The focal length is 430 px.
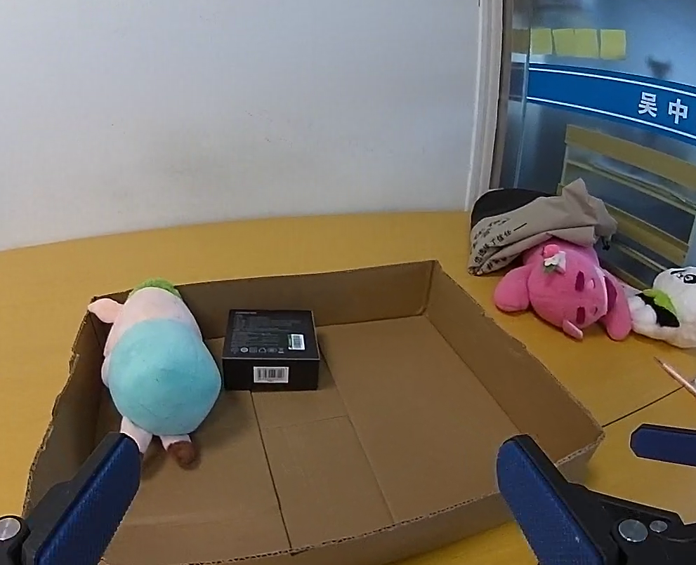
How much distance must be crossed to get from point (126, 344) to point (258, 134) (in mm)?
711

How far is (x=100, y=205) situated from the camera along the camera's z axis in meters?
0.870

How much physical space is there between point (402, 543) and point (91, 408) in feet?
1.040

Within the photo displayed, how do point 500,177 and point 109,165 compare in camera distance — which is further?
point 500,177

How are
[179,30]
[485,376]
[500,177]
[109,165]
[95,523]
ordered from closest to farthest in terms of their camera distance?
[95,523]
[485,376]
[179,30]
[109,165]
[500,177]

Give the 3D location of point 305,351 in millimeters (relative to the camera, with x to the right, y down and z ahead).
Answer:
(-44, 72, 442)

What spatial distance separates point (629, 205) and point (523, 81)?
0.467m

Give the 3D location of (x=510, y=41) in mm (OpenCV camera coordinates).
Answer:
(453, -663, 990)

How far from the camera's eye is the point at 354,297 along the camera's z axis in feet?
1.852

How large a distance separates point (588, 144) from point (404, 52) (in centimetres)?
49.6

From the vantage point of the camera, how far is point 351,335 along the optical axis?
55.4cm

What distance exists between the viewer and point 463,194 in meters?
1.183

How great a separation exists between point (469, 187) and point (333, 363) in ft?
2.795

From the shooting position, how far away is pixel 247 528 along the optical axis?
0.291 meters

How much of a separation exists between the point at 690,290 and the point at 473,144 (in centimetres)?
72.9

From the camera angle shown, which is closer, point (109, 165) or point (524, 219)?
point (524, 219)

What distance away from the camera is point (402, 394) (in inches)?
17.94

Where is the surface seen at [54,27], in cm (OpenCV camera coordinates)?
(-61.7, -57.4, 65.1)

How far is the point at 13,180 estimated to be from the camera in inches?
29.81

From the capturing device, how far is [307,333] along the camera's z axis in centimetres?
47.3

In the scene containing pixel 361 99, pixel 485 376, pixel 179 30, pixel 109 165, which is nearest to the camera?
pixel 485 376

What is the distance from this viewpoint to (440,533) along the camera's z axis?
0.855 feet

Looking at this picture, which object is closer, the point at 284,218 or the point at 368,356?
the point at 368,356
